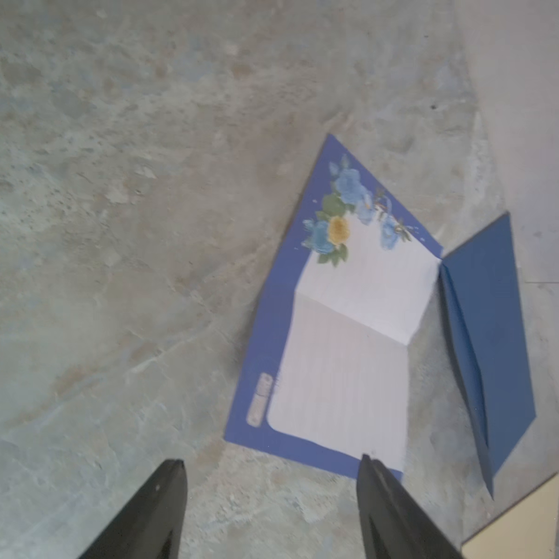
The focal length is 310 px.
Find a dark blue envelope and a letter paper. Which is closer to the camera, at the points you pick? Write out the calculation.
Dark blue envelope: at (488, 339), depth ≈ 27.5 cm
Letter paper: at (342, 349), depth ≈ 19.7 cm
Depths: 19.7 < 27.5
Closer to the camera: letter paper
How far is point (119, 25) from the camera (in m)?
0.126
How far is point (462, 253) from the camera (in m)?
0.253
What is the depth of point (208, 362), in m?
0.155
